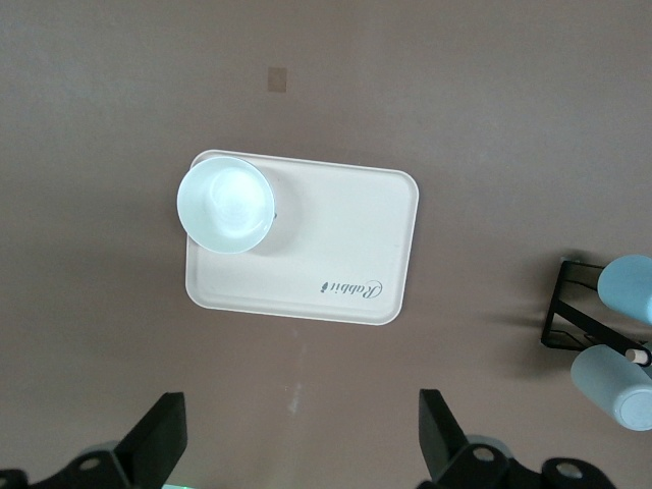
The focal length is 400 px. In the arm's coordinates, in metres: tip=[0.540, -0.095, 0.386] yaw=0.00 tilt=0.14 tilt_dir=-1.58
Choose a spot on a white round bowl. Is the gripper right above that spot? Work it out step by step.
White round bowl: at (225, 198)
Where the gripper would land: (321, 228)
Gap right in the image ~ -0.126 m
Gap up in the image ~ 0.047 m
Image right, in the arm's axes = (cos(yaw), sin(yaw)) = (cos(0.00), sin(0.00)) = (1.000, 0.000)
Image up, in the arm's axes = (-sin(yaw), cos(yaw)) = (0.000, 1.000)
Move = gap right * image right + gap up * image up = -0.126 * (1.000, 0.000) + 0.047 * (0.000, 1.000) = (-0.126, 0.047) m
Goal = tip + move = (0.540, -0.095) + (-0.126, 0.047) = (0.414, -0.048) m
Distance to move = sqrt((-0.126)**2 + 0.047**2) = 0.134 m
Lined up (within 0.02 m)? 0.134 >= 0.02, so no
